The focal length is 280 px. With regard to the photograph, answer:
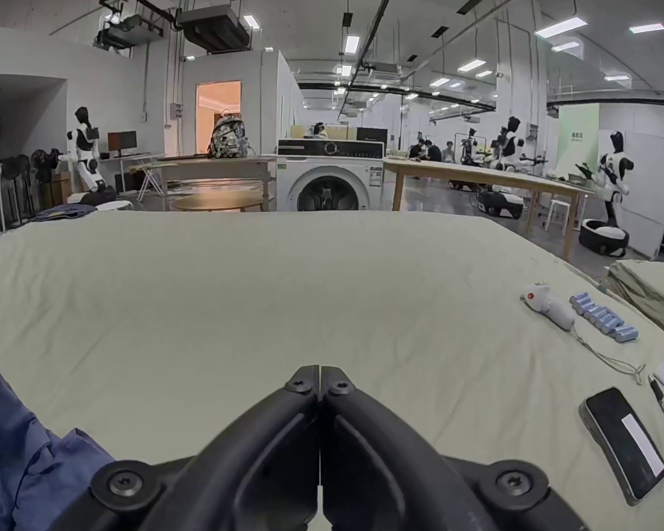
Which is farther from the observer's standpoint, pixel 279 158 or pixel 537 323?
pixel 279 158

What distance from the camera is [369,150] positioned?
143.6 centimetres

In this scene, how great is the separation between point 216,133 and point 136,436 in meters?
1.807

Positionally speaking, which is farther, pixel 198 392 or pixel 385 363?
pixel 385 363

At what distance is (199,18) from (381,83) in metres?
5.496

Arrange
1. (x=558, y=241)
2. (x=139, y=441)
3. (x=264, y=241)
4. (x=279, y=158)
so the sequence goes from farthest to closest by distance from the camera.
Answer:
(x=558, y=241) > (x=279, y=158) > (x=264, y=241) > (x=139, y=441)

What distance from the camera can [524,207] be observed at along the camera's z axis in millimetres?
3852

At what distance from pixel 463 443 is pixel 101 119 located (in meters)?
6.400

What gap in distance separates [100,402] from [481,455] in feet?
1.331

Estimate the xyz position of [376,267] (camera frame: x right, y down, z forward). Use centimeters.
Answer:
(9.4, 0.5, 59.5)

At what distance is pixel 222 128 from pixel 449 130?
7517 mm

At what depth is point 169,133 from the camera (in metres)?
5.056

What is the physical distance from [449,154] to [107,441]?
27.747 feet

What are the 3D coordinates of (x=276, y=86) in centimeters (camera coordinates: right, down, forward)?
(-122.0, -400.9, 536.3)

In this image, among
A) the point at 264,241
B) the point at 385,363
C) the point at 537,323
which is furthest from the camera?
the point at 264,241

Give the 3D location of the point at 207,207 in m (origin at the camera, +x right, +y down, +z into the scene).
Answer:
(-0.795, -0.365, 1.649)

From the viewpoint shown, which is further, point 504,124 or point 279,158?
point 504,124

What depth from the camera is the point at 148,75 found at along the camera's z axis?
429.7 cm

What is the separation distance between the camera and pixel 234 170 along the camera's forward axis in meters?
1.553

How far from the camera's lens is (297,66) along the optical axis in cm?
694.6

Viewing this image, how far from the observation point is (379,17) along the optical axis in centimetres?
417.6

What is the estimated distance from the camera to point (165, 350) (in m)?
0.321

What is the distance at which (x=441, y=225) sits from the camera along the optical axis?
0.922m
